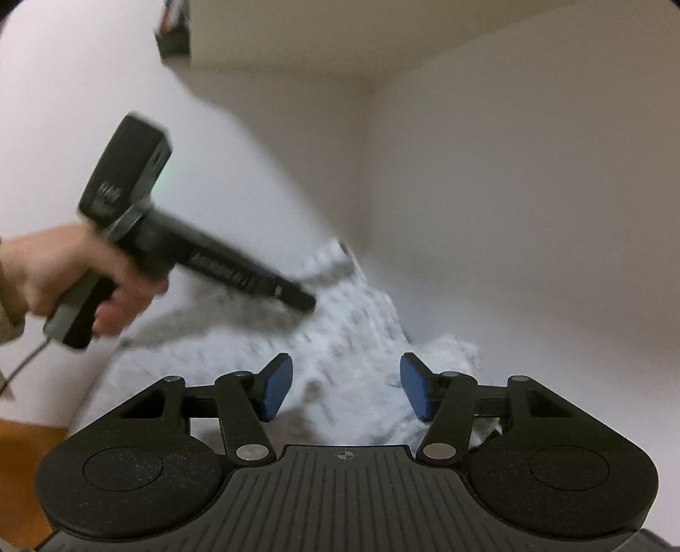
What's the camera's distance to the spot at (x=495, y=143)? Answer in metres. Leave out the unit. 0.198
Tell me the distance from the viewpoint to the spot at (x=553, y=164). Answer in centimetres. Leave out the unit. 15.6
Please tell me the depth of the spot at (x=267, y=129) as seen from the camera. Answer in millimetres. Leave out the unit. 358
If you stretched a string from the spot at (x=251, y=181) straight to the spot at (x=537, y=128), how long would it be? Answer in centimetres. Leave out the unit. 31.6
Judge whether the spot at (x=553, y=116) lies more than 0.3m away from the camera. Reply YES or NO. NO.
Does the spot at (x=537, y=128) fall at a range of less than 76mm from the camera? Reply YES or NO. NO.
